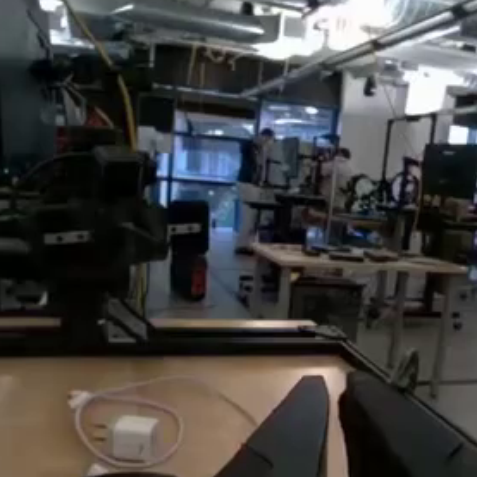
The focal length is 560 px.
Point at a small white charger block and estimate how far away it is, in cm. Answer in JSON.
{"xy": [133, 427], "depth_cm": 49.4}
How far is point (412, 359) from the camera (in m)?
0.730
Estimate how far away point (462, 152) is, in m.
3.858
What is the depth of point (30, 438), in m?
0.508
